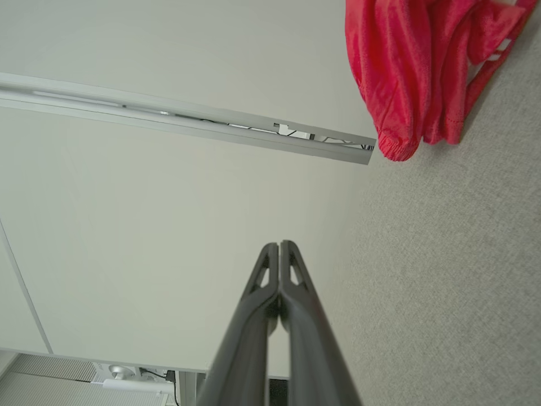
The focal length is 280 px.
**Question:** How far is the surface at x=15, y=224 from me, looking through this camera? (in millimetres) Digits only.
**Answer:** 808

**Question:** Report the depth value at the surface at x=118, y=45. (in millimetres) Digits only.
**Answer:** 623

**Question:** Looking at this photo, would you say the surface at x=238, y=106 is nearer to the camera than the surface at x=458, y=90? Reply YES or NO.
**Answer:** NO.

**Question:** What's the camera's distance to the surface at x=350, y=180? (in millimetres) Digits only.
**Answer:** 741

**Question:** Which object has the greater depth, the surface at x=125, y=238 or the surface at x=13, y=336?
**Answer:** surface at x=13, y=336

